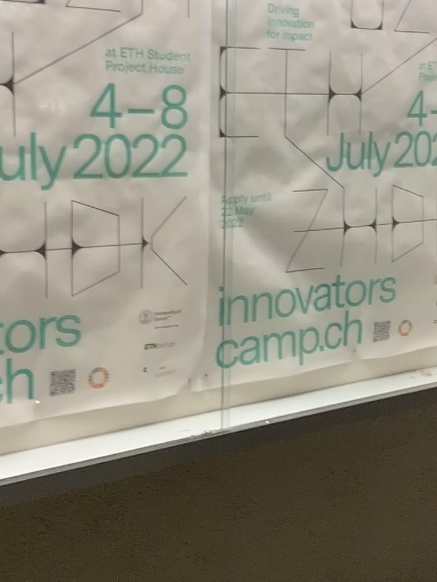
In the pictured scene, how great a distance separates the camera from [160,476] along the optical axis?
7.69 feet

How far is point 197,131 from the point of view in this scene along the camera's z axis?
217cm

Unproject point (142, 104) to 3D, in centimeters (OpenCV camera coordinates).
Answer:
(-16, -40, 209)

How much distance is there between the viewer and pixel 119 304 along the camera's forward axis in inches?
84.9

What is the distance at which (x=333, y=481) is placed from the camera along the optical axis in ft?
8.66

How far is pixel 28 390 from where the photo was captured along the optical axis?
209cm

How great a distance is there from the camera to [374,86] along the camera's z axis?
241cm

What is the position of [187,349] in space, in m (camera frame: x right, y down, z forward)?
(-0.07, 0.14, 2.28)

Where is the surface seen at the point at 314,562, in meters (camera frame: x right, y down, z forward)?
(0.26, 0.74, 2.66)

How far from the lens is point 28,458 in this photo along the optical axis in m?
2.05

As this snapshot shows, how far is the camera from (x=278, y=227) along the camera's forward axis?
234 cm

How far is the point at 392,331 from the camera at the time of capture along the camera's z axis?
2.60m
